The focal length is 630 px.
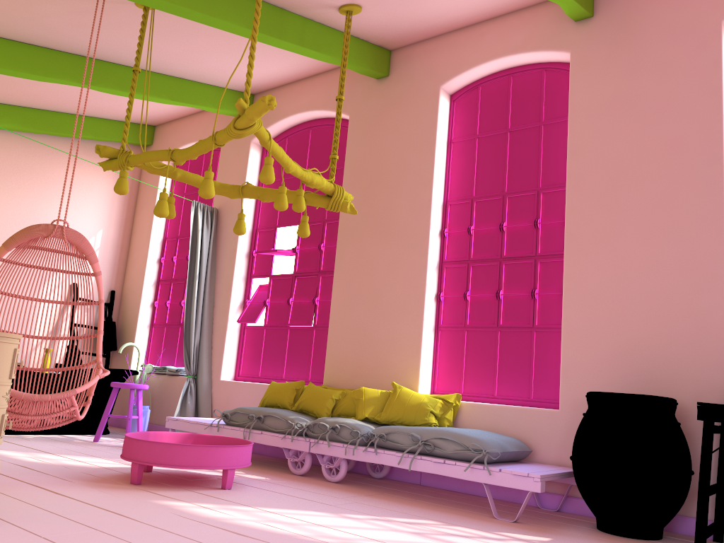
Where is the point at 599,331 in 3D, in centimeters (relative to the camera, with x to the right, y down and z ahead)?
(173, 38, 456)

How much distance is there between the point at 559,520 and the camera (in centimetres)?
408

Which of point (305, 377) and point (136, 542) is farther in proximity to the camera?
point (305, 377)

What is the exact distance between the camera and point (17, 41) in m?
5.42

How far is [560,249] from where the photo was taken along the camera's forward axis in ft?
16.7

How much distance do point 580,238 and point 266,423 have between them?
117 inches

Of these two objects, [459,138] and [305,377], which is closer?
[459,138]

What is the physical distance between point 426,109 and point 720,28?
2.44 m

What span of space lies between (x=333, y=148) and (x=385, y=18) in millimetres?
1403

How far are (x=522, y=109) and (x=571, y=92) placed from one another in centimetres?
56

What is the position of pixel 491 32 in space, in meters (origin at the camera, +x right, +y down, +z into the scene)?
(1.16, -2.22, 5.65)

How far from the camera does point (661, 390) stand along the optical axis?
4232mm

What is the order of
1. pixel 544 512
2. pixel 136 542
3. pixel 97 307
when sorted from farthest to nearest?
pixel 97 307 → pixel 544 512 → pixel 136 542

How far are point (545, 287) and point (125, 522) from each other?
354 centimetres

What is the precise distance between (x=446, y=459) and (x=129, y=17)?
4242mm

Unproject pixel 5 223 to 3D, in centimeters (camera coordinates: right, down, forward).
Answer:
(-419, -65, 736)

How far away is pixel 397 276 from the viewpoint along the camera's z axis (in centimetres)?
576

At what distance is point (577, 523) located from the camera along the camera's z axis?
4.04 meters

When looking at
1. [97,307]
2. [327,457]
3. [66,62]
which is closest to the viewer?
[327,457]

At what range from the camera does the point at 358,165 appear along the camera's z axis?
6.32 metres

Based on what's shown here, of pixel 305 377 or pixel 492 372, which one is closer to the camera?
pixel 492 372

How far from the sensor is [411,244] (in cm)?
574

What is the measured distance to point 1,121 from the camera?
7.21 metres
